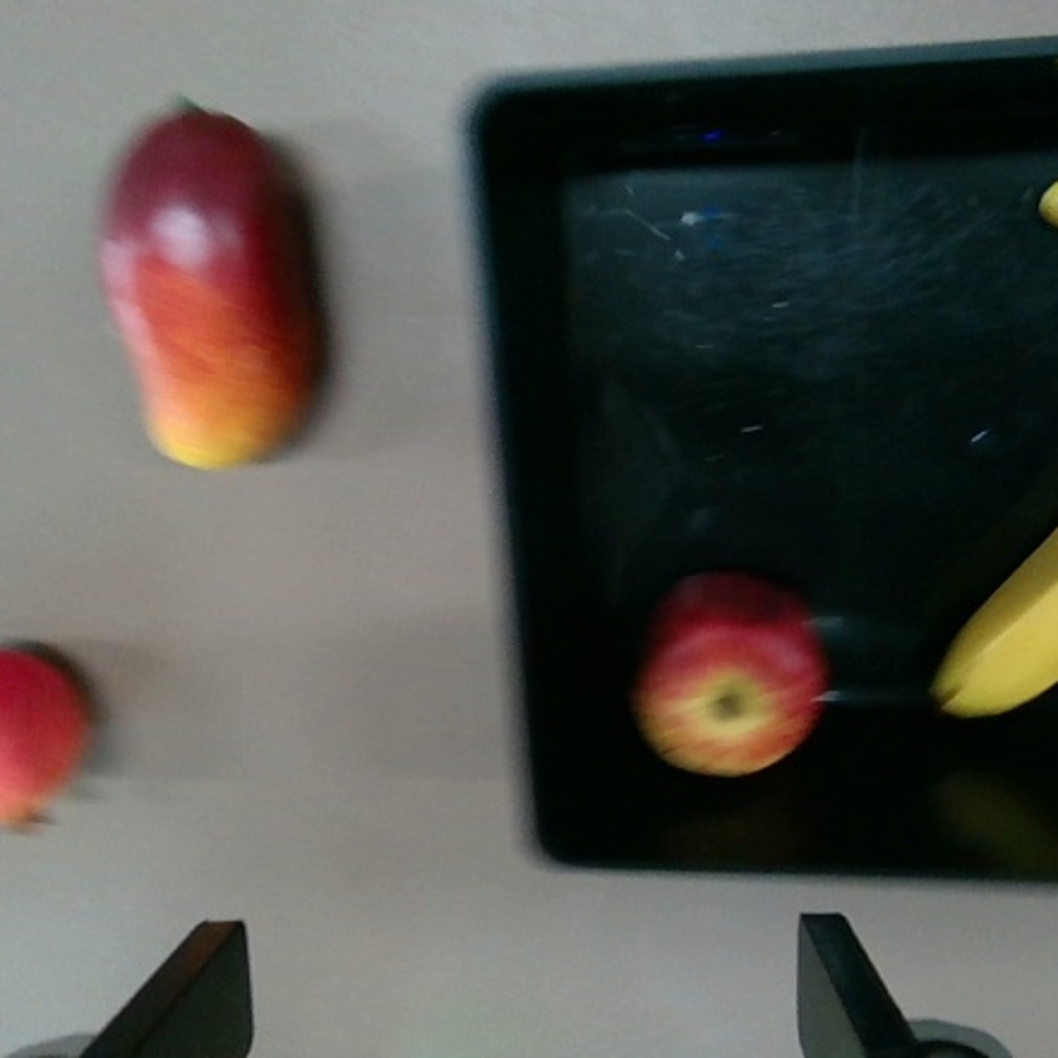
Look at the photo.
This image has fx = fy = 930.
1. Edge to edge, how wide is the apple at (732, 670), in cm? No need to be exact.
6 cm
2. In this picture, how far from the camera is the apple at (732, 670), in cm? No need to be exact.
32 cm
